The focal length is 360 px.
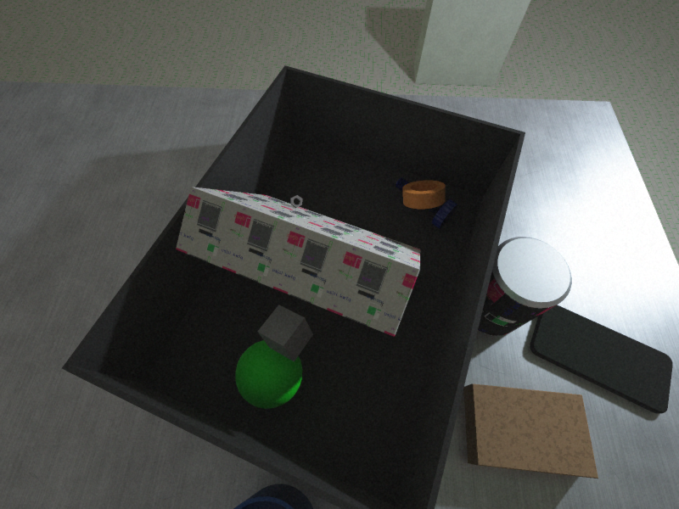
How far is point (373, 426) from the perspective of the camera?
1.219ft

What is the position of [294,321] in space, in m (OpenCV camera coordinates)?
(-0.041, 0.061, 0.325)

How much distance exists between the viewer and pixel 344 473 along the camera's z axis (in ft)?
1.16

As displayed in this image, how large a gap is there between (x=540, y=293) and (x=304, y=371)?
0.25m

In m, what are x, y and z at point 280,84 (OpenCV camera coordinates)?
(-0.074, -0.213, 0.448)

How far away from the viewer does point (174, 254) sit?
36.4 centimetres

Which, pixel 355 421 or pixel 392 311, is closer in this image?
pixel 392 311

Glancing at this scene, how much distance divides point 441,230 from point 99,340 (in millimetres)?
398

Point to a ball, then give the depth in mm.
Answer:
[267,377], 332 mm

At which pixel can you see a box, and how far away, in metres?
(528,430), 0.346 metres

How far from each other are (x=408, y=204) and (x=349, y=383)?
0.22 metres

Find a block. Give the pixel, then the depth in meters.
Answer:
(286, 332), 0.319 meters

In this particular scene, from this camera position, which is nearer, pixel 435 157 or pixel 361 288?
pixel 361 288

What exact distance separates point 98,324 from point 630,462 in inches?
20.51

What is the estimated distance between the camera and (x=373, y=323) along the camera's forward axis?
0.951 ft

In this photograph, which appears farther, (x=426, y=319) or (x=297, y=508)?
(x=426, y=319)

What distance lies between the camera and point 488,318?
38.0 cm

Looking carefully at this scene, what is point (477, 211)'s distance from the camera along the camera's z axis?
1.612ft

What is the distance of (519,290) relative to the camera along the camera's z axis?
12.80 inches

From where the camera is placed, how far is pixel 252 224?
0.30 m
